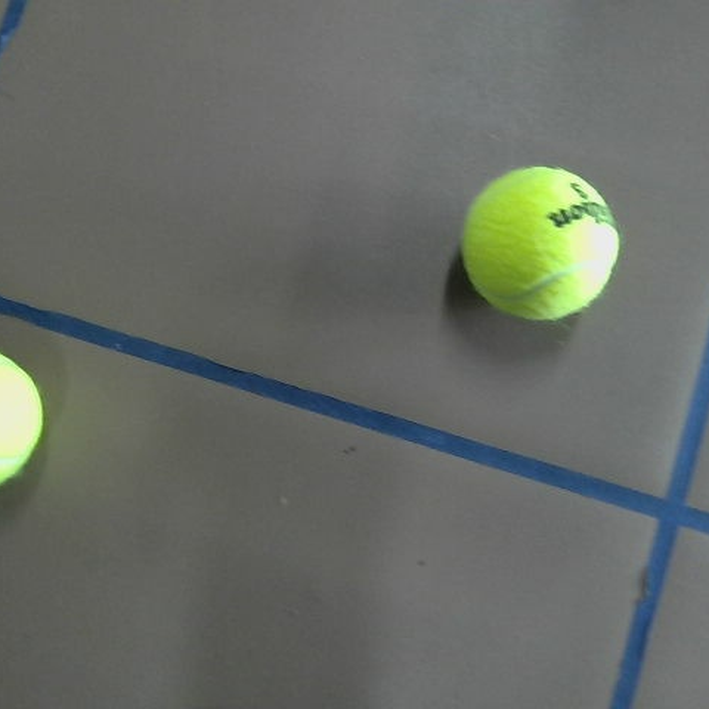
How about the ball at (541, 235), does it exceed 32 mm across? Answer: yes
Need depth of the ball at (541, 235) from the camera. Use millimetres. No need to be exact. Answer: 284 mm
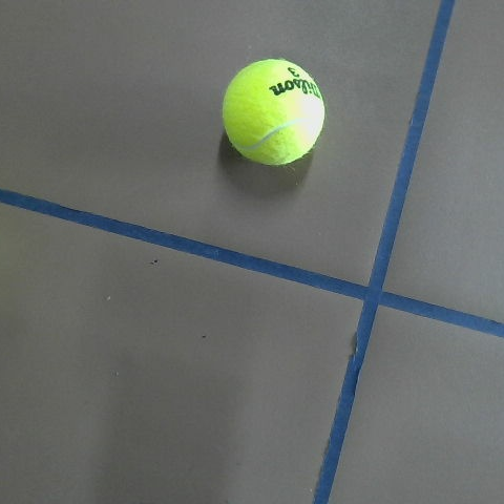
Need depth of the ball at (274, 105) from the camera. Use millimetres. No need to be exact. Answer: 297 mm
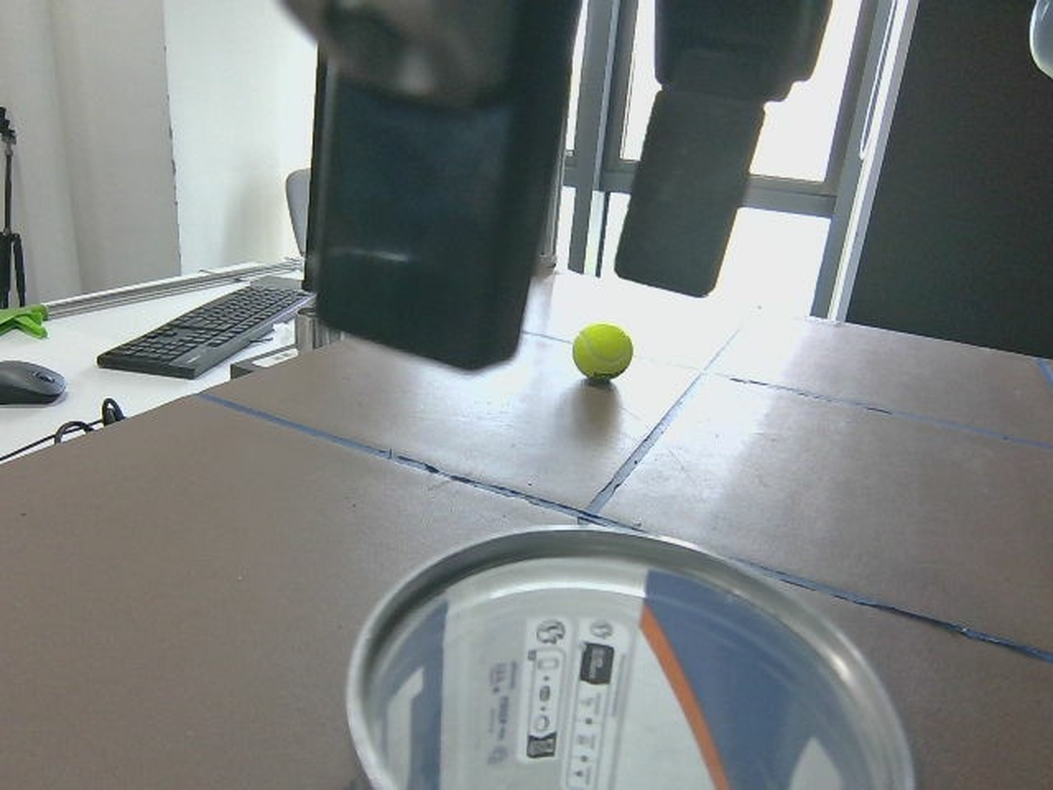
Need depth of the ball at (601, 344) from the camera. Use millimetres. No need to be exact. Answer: 825 mm
